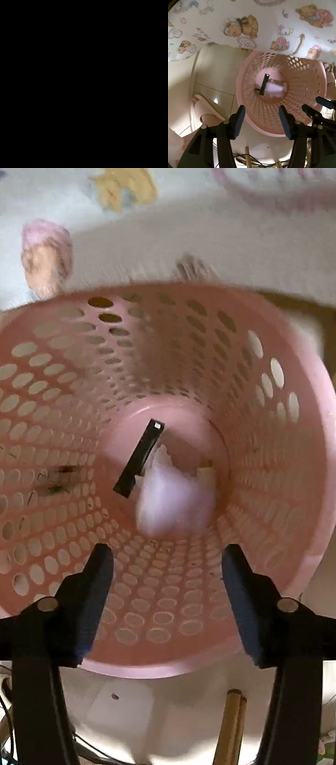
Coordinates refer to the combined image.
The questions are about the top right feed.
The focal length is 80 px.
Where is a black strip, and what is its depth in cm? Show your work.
Location: (265, 84)
Edges: (259, 94), (265, 73)
Span in pixels = sqrt((265 - 259)**2 + (94 - 73)**2) = 22 px
Physical span ~ 9.7 cm
Depth = focal length * physical span / span in pixels = 80 * 9.7 / 22 = 35.3 cm
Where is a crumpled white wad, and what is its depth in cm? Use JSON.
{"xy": [275, 89], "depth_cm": 36.1}
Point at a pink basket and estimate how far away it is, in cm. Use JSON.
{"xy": [323, 72], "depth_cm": 17.3}
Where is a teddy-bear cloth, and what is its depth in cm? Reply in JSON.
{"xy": [262, 23], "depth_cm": 5.9}
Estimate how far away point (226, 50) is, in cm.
33.1
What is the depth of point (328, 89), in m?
0.361
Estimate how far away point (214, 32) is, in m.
0.060
